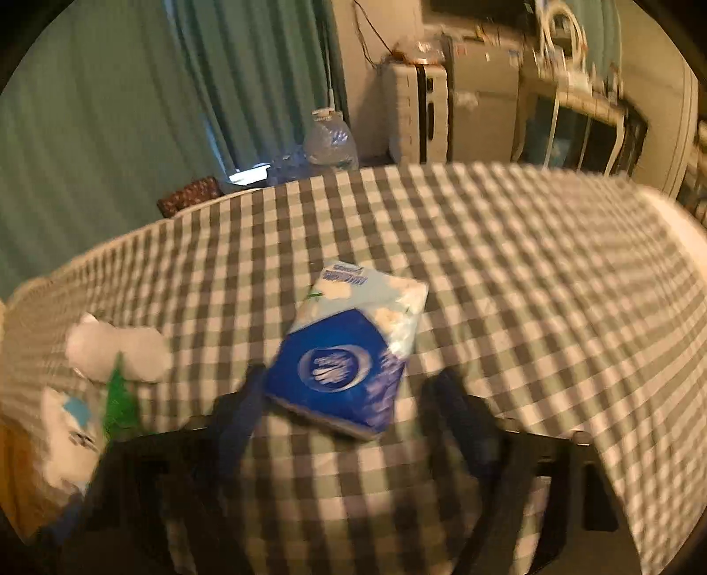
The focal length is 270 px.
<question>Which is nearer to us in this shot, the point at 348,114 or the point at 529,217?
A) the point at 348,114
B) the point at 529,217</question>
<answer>B</answer>
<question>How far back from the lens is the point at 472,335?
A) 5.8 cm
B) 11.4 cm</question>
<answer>B</answer>
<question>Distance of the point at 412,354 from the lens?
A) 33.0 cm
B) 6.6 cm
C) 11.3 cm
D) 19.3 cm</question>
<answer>C</answer>
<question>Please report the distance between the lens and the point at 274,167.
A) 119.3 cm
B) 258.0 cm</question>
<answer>A</answer>
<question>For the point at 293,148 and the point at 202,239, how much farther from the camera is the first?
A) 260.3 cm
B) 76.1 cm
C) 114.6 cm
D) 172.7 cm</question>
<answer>C</answer>
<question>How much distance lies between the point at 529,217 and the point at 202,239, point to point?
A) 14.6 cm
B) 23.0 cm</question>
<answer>B</answer>
